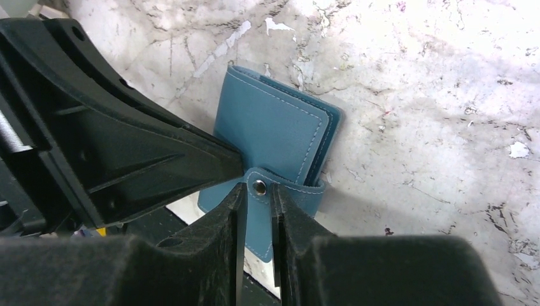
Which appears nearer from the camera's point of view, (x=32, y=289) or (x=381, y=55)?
(x=32, y=289)

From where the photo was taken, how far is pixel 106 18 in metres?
0.261

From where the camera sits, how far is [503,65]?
0.105 m

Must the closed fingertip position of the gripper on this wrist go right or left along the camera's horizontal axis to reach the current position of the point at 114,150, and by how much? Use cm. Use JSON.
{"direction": "left", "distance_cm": 7.4}

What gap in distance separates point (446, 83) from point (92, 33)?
0.320m

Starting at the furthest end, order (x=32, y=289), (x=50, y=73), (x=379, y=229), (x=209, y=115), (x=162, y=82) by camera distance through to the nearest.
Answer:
(x=162, y=82)
(x=209, y=115)
(x=379, y=229)
(x=50, y=73)
(x=32, y=289)

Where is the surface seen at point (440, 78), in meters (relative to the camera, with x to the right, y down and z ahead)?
(0.072, -0.033, 0.117)

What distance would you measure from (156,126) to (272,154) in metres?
0.062

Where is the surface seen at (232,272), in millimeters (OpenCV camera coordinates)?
(-12, 35, 83)

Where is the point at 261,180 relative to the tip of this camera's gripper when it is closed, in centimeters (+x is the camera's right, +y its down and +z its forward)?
(0.1, -0.4, 0.5)

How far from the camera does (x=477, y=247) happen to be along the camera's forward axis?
12.1 centimetres

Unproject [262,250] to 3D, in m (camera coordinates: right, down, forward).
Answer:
(-0.006, 0.059, 0.171)

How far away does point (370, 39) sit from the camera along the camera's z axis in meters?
0.130

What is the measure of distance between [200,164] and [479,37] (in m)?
0.140

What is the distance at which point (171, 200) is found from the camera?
0.506ft

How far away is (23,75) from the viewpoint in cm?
11.1

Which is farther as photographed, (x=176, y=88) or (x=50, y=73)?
(x=176, y=88)

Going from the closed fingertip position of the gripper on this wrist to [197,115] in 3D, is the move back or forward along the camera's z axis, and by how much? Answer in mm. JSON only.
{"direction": "forward", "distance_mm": 62}

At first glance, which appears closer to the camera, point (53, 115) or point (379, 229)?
point (53, 115)

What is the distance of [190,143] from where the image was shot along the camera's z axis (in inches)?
5.78

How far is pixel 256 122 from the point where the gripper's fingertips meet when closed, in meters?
0.037

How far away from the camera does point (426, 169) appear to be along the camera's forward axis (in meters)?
0.127

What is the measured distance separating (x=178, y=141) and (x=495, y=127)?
14.3 centimetres

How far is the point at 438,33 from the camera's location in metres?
0.114

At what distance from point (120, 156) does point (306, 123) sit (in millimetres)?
97

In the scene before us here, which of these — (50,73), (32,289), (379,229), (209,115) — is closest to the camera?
(32,289)

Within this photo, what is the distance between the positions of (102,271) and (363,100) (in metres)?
0.131
